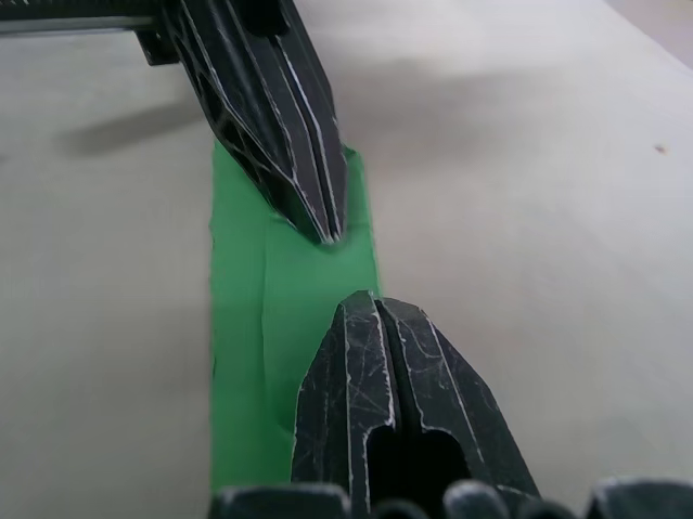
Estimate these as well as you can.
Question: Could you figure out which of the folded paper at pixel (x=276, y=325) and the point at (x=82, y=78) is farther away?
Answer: the point at (x=82, y=78)

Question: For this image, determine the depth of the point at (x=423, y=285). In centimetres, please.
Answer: Roughly 10.0 centimetres.

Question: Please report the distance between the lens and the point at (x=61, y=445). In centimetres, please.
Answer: Roughly 7.3 centimetres from the viewpoint.

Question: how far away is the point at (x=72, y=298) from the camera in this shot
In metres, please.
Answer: Estimated at 0.088 metres.

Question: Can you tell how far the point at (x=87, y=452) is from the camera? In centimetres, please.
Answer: 7.3 centimetres or so.

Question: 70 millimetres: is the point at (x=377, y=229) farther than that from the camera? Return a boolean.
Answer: True

